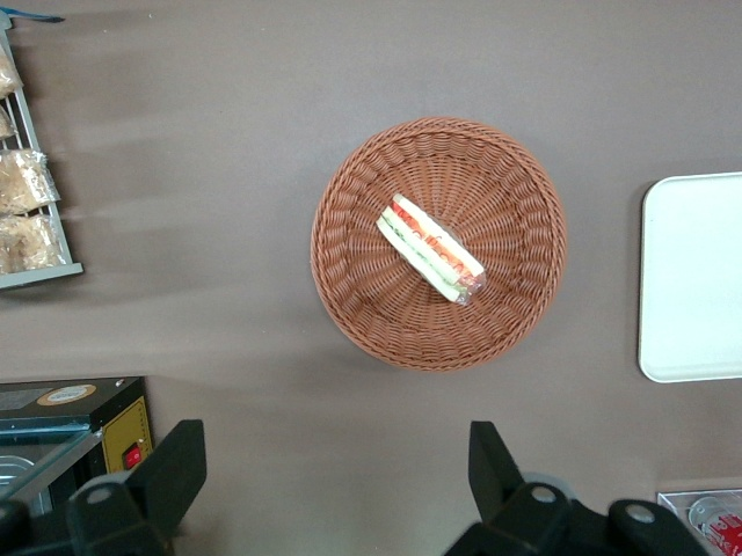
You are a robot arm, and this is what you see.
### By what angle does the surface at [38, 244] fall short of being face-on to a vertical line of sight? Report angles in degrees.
About 8°.

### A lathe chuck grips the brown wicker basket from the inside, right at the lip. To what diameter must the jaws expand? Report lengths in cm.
About 27 centimeters.

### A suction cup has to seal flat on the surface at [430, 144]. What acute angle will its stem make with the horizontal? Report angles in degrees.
About 28°.

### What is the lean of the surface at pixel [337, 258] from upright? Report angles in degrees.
About 35°.

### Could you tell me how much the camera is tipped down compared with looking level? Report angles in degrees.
About 81°.

